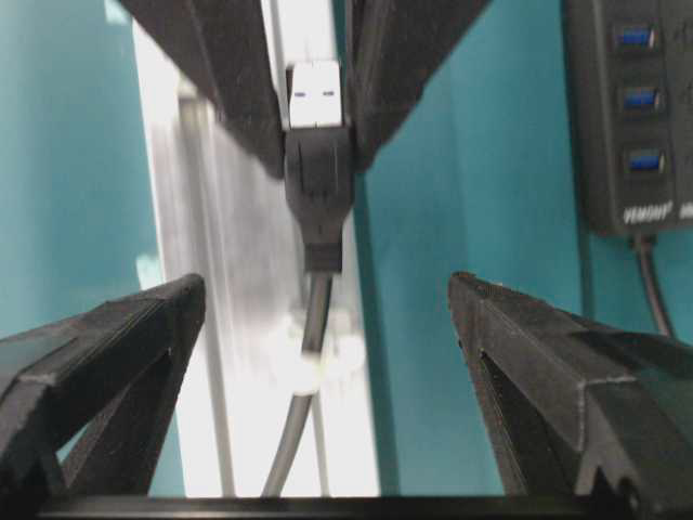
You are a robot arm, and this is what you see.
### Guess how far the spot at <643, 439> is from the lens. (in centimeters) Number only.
7.7

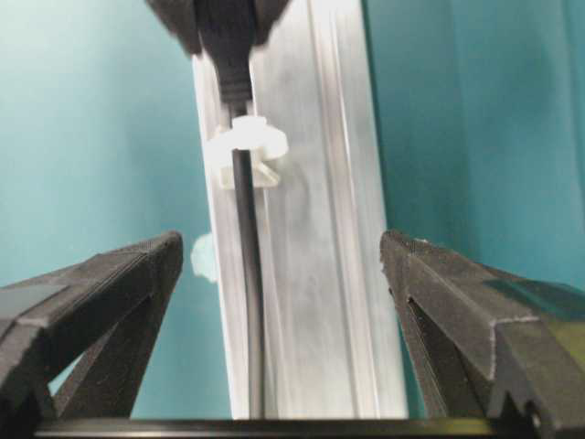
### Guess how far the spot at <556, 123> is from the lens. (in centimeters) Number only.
23.8

